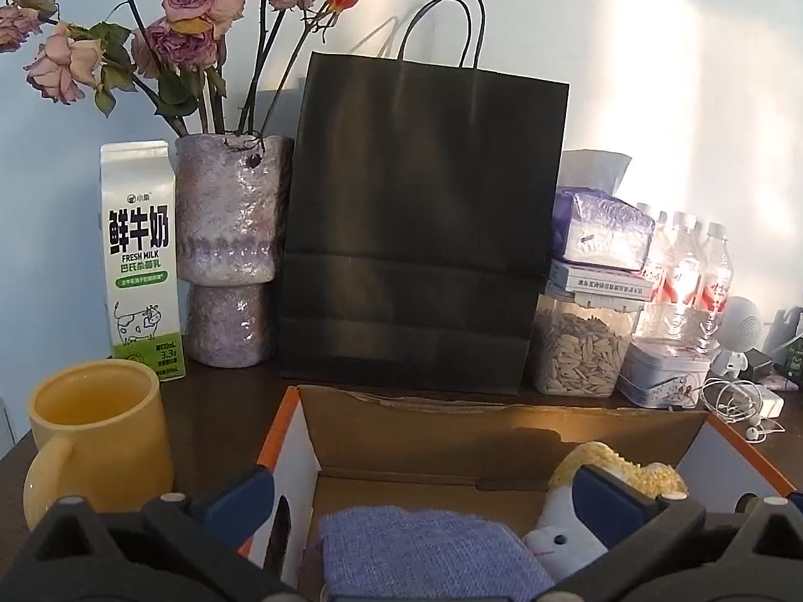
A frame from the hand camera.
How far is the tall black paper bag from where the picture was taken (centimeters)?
42.5

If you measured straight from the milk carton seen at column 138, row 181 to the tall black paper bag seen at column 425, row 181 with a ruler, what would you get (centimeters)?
26.8

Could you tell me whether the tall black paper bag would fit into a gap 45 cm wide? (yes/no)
Yes.

